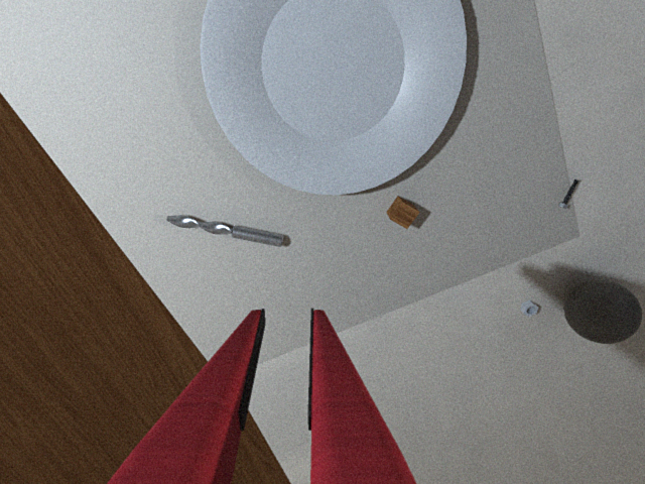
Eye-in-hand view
From this vantage point, how far off is the cube at x=402, y=212 in cm? 30.6cm or so.
Estimate the distance between the camera and point x=249, y=267. Use cm. 34.1cm, roughly.
Could you tell me how far apart the nut at x=529, y=311 and the ball at x=603, y=312 really are in cm? roughly 6.3cm
The nut at x=529, y=311 vs the plate at x=333, y=85: is the first one farther from the camera? Yes
What is the true 3D distance from the cube at x=402, y=212 to point x=492, y=399 in cm? My estimate is 26.1cm.
Depth to the ball at x=603, y=312, please. Use cm. It's 31.9cm away.
What's the z-distance of point x=115, y=277 from the camera in cm? Depth: 122.7cm.
